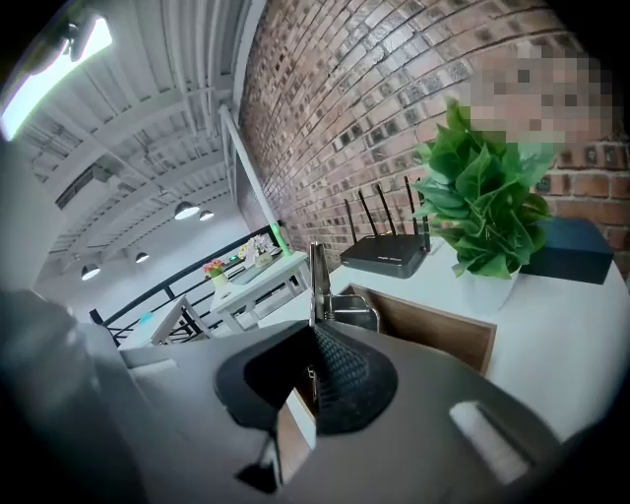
Which is the closer of the two, the open wooden box at 443,330 or the point at 218,169? the open wooden box at 443,330
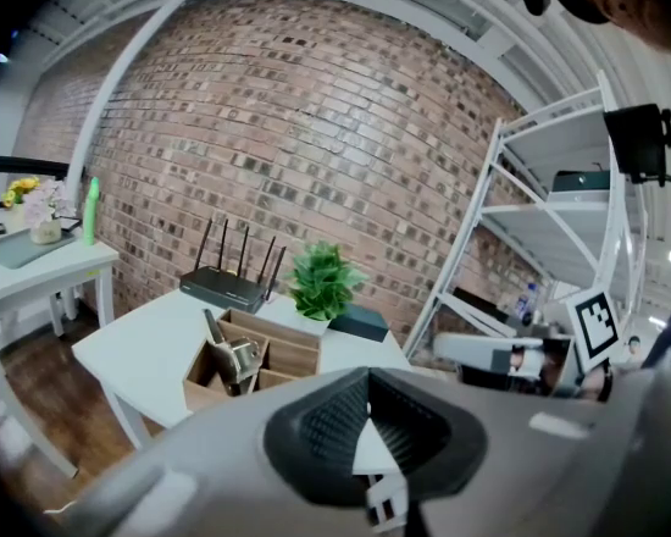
Which is the closer of the two, the container at 283,348 or the point at 295,315? the container at 283,348
